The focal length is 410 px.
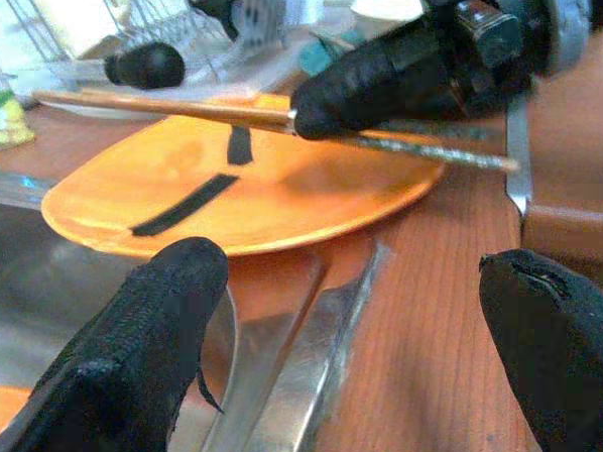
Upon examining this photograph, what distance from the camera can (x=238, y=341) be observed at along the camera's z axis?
6.79 inches

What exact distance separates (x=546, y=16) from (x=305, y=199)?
144 mm

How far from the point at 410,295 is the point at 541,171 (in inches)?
5.71

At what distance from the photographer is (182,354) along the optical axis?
2.98 inches

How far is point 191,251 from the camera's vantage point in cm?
9.1

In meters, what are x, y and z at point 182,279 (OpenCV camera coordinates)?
(-0.023, 0.010, 0.078)

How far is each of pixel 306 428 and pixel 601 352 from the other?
0.331ft

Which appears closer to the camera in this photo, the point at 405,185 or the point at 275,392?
the point at 275,392

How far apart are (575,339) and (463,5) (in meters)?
0.13

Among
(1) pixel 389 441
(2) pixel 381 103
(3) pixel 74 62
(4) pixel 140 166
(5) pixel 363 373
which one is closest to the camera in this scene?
(1) pixel 389 441

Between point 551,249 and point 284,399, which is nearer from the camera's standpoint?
point 284,399

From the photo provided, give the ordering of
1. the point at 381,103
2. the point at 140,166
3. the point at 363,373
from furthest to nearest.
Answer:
the point at 140,166, the point at 381,103, the point at 363,373

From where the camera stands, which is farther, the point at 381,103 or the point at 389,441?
the point at 381,103

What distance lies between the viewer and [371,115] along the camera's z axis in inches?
7.31

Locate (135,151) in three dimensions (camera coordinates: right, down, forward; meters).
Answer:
(-0.123, -0.055, 0.304)

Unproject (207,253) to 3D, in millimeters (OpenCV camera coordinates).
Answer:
(-22, 7, 95)

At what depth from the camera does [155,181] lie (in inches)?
10.98

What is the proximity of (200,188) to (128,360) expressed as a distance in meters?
0.22

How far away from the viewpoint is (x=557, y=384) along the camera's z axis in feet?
0.23

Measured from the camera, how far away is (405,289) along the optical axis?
0.19m

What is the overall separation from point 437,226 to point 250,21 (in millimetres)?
397

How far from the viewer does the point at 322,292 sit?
0.19 metres

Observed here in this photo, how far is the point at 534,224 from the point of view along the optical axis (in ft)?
0.77
